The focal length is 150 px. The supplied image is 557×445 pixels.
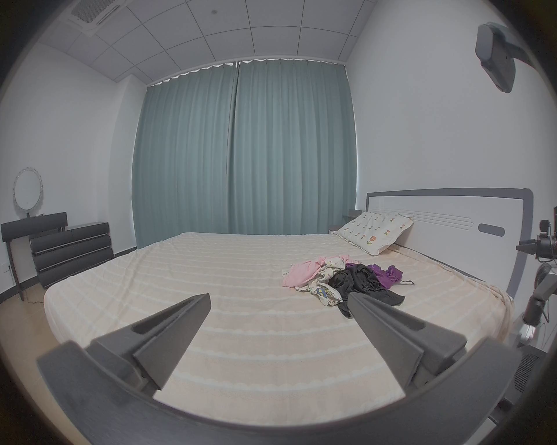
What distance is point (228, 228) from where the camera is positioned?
1837 mm

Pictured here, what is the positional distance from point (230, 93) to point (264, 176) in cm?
130.7

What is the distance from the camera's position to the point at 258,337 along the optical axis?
33.0cm

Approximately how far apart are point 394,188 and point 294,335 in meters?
1.346

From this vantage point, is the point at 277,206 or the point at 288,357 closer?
the point at 288,357

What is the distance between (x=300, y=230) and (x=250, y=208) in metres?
0.683

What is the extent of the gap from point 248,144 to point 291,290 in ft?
5.776

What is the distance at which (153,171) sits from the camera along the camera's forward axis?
1.770 m

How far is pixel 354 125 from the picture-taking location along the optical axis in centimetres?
164.2

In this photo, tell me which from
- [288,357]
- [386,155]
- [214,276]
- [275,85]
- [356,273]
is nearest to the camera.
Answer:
[288,357]

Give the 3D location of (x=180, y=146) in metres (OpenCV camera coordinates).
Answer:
(-1.352, -1.054, 1.726)

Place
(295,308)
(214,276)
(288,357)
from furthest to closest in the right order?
(214,276), (295,308), (288,357)

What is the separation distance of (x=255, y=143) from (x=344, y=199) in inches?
52.31

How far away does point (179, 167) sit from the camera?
177.2cm

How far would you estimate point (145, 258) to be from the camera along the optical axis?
0.738 meters

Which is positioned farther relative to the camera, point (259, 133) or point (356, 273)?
point (259, 133)

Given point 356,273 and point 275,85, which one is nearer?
point 356,273

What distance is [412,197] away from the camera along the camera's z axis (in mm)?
860

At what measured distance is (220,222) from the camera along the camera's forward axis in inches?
73.10

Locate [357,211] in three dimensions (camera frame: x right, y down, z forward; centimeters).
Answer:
(94.9, -13.3, 166.9)

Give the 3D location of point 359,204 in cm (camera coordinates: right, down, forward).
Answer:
(100.6, -22.8, 172.9)

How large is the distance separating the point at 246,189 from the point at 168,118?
5.626 ft

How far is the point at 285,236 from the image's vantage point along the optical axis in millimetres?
1497
